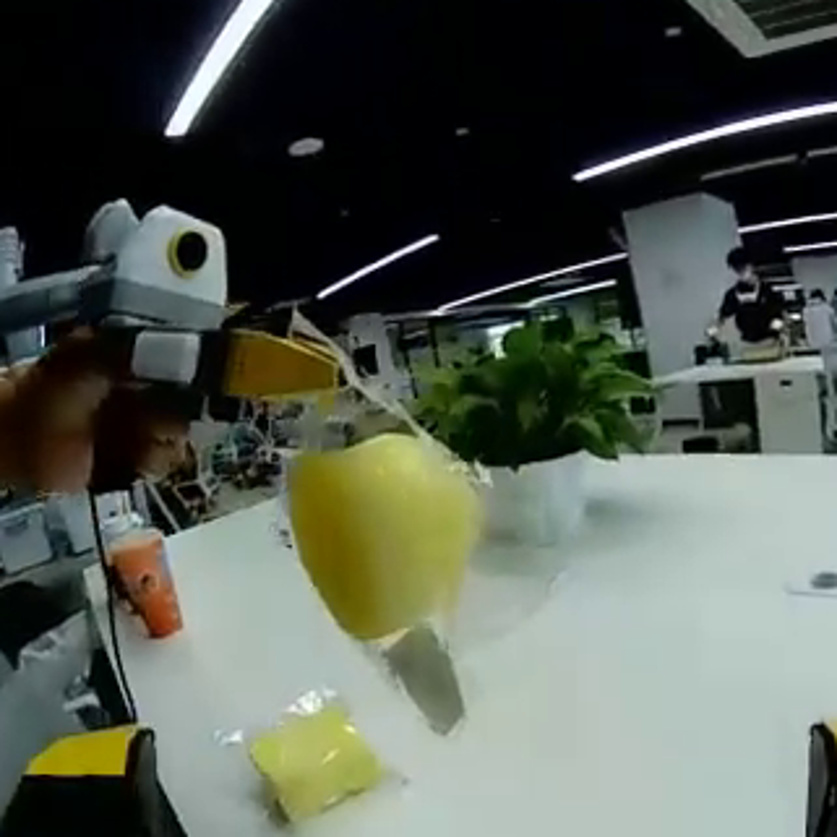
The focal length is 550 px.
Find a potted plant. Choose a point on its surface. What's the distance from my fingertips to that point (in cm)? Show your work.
Where the fingertips would meet: at (530, 719), depth ~ 12.8 cm
Potted plant: at (522, 413), depth ~ 74.8 cm
Forward = object depth - fingertip depth = 74.8 - 12.8 = 62.0 cm
Right of the fingertips ~ 4.1 cm
Down from the fingertips ~ -16.7 cm
Straight-line distance = sqrt(forward**2 + right**2 + down**2) = sqrt(62.0**2 + 4.1**2 + (-16.7)**2) = 64.3 cm
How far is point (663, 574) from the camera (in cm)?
66.3
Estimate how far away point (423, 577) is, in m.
0.19
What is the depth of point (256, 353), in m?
0.20
